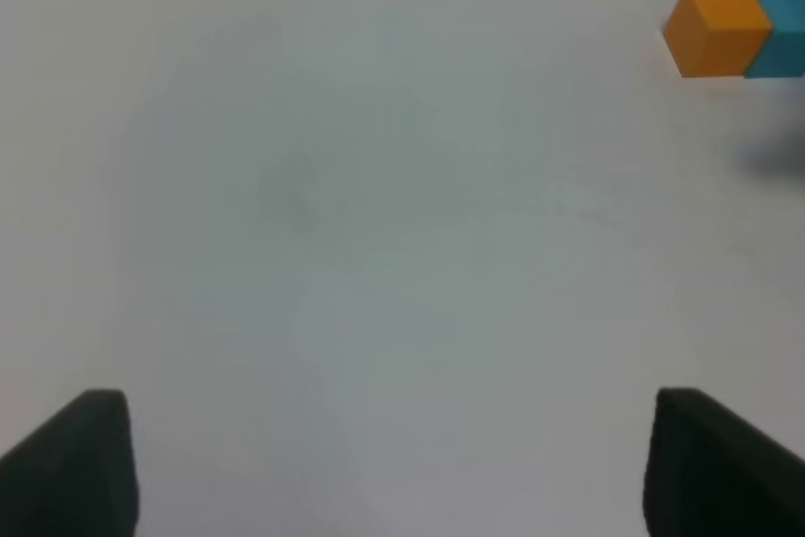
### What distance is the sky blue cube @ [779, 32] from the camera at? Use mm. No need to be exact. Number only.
468

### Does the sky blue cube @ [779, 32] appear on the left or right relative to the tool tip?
right

